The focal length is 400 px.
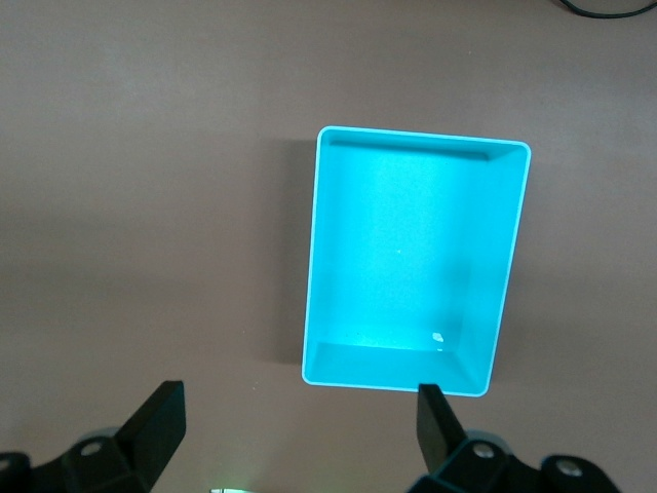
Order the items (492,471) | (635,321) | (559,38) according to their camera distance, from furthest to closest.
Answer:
1. (635,321)
2. (559,38)
3. (492,471)

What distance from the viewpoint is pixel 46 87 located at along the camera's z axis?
533 millimetres

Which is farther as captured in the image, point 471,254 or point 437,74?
point 471,254

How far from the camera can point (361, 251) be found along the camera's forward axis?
57.5 centimetres

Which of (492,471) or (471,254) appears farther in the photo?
(471,254)

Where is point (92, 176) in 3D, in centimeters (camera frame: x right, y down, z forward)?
(-33.7, -10.2, 55.8)

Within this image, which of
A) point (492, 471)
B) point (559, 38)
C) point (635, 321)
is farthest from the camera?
point (635, 321)

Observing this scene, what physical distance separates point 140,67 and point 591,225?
2.170 feet

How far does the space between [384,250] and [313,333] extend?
0.509 feet

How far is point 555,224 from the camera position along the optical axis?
56.2 centimetres

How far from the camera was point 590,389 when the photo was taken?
2.024 feet

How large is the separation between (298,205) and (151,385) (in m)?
0.373

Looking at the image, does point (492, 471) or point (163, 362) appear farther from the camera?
point (163, 362)

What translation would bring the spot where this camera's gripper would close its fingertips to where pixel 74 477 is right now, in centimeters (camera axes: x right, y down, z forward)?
(-5.2, -0.4, -6.8)

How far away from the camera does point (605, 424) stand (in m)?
0.629

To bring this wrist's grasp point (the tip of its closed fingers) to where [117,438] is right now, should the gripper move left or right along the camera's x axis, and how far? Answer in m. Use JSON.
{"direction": "left", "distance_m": 0.052}

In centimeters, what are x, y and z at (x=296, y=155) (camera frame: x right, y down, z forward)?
(-4.8, -12.7, 54.8)

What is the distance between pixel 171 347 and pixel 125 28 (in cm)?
45.3

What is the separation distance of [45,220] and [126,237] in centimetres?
12.0

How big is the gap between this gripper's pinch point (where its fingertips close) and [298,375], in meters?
0.478

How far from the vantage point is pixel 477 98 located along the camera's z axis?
0.528 m

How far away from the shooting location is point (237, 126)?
54.1 centimetres

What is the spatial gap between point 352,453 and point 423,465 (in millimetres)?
119

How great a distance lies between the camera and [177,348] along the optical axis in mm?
613

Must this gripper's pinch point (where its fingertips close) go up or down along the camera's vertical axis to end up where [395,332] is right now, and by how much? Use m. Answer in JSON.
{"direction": "down", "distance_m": 0.067}

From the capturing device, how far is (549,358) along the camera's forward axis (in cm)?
60.6

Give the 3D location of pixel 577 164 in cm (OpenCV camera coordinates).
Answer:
(34.0, -11.5, 54.4)
